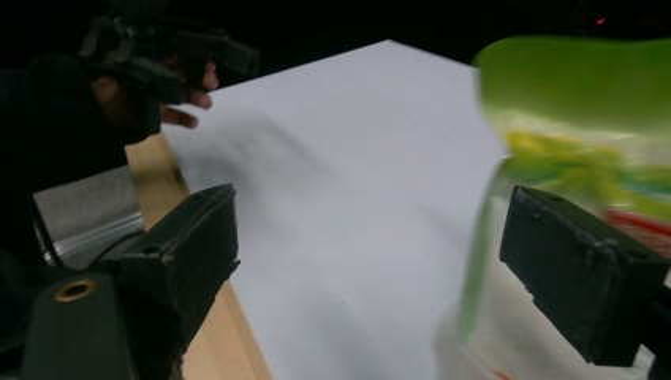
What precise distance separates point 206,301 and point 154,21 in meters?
0.325

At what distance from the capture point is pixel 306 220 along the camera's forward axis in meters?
0.341

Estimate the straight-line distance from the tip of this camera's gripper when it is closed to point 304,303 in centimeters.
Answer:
17.7

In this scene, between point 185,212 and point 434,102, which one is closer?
point 185,212

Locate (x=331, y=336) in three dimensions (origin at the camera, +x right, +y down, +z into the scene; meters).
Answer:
(-0.002, 0.103, 0.244)

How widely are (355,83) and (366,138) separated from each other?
0.620 ft

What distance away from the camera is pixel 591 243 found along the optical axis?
6.9cm

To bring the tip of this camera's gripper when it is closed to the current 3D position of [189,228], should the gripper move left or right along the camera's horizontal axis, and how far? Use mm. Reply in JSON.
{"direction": "left", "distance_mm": 37}

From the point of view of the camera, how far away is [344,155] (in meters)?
0.423

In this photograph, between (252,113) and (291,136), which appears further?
(252,113)

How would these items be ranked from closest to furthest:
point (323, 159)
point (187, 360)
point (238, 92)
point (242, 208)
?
point (187, 360) → point (242, 208) → point (323, 159) → point (238, 92)

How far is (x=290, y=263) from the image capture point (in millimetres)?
300

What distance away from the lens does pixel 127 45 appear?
0.884 feet

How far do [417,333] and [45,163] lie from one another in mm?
407

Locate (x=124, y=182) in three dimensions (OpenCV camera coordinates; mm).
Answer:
(-971, -38, 1581)

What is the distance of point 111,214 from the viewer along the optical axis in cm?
141.0

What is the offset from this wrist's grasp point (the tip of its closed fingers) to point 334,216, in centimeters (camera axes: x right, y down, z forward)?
(-0.8, 1.7, 22.9)

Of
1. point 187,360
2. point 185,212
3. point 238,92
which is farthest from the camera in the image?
point 238,92

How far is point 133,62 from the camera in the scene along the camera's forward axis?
250 millimetres

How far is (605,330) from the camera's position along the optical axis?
6.6cm

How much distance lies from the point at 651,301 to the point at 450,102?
480 millimetres

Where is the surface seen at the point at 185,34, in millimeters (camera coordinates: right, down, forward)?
(-137, -145, 316)

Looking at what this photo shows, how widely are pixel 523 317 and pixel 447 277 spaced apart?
5.8cm

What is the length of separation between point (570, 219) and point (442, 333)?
0.608 ft

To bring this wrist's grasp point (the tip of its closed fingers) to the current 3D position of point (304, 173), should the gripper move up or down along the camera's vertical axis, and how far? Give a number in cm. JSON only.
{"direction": "up", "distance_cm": 2.9}

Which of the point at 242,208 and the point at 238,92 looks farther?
the point at 238,92

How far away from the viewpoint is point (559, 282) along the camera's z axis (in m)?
0.078
